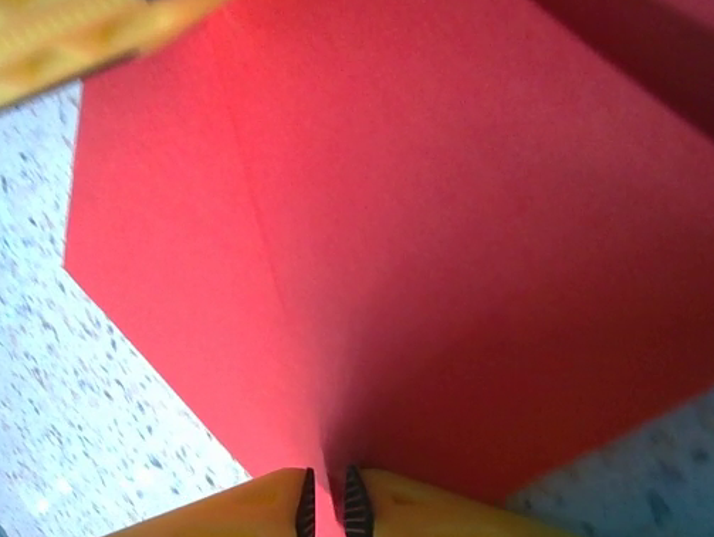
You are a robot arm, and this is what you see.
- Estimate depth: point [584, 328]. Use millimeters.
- 62 millimeters
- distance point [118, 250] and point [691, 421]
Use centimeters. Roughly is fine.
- 10 centimeters
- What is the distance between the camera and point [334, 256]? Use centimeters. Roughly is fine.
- 8 centimeters
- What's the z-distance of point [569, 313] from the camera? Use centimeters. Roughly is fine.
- 6 centimeters
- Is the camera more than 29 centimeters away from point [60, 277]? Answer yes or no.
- no
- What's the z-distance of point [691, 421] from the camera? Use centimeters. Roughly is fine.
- 6 centimeters
